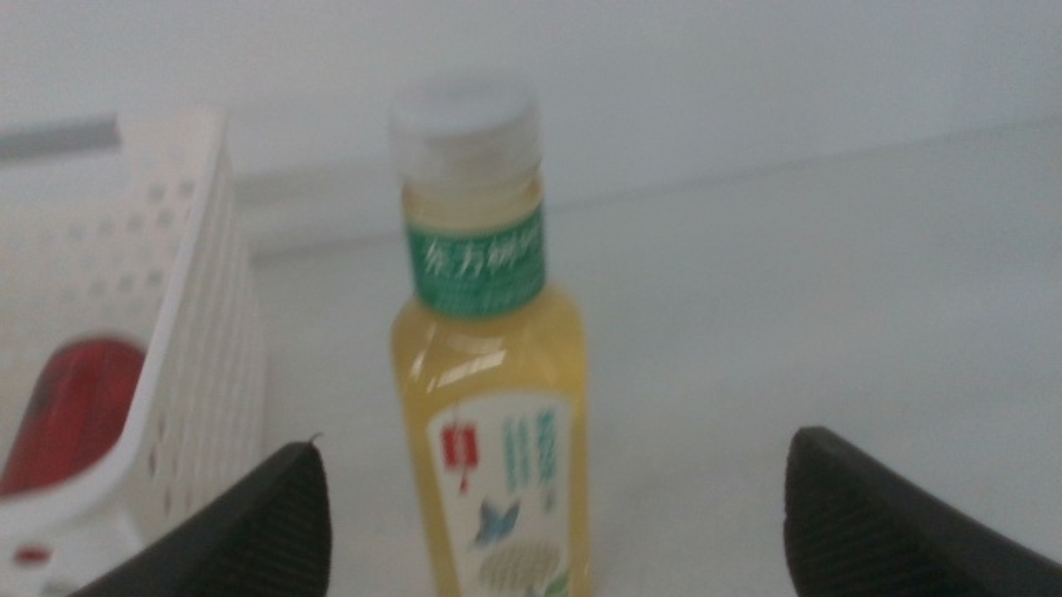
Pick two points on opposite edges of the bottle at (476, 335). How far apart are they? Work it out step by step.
True size ≈ 5.9 cm
Endpoints: (391, 338), (581, 333)
Size in the image = sqrt((581 - 391)^2 + (338 - 333)^2) = 190 px
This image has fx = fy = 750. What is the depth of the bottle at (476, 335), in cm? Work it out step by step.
Depth = focal length * true size / size in the image = 750 * 5.9 / 190 = 23.3 cm
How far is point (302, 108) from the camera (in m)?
0.495
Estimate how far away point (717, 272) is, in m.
0.501
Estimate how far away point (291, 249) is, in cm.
55.2
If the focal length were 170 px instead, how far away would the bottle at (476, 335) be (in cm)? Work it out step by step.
Depth = focal length * true size / size in the image = 170 * 5.9 / 190 = 5.3 cm
